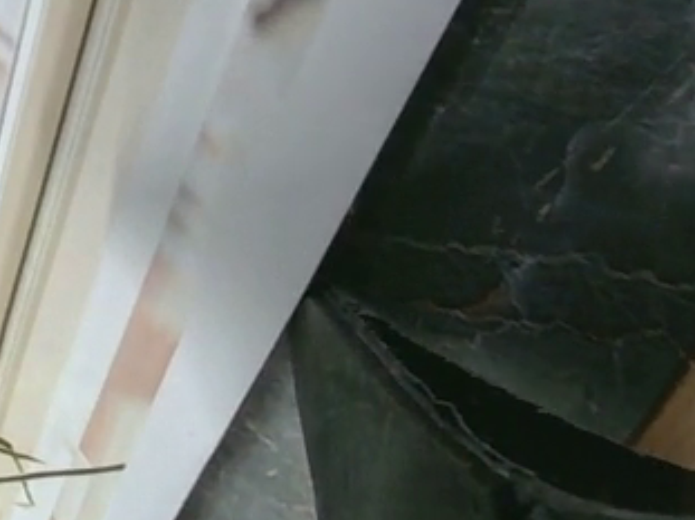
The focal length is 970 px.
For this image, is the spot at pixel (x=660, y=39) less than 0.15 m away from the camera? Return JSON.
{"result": true}

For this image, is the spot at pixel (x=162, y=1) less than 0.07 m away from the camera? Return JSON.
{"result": false}

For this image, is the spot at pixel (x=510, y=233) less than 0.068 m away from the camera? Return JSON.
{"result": false}

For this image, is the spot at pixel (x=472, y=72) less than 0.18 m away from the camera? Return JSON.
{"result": true}

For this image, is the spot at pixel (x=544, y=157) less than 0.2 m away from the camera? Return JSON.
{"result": true}

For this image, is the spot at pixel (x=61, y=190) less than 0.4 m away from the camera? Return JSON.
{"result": true}

